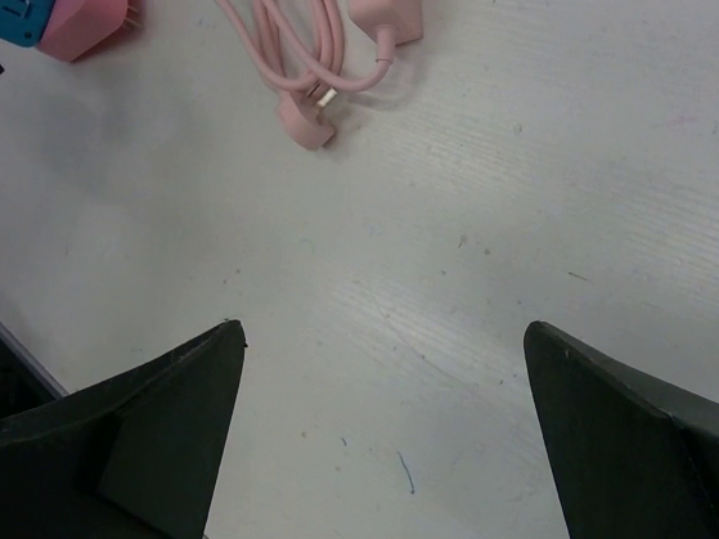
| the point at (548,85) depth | 25.1 cm |
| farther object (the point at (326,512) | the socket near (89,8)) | the socket near (89,8) |
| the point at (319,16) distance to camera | 32.6 cm |
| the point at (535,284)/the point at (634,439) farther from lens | the point at (535,284) |
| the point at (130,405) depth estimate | 8.8 cm |
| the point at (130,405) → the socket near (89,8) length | 43.2 cm |
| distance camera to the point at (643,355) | 22.1 cm |
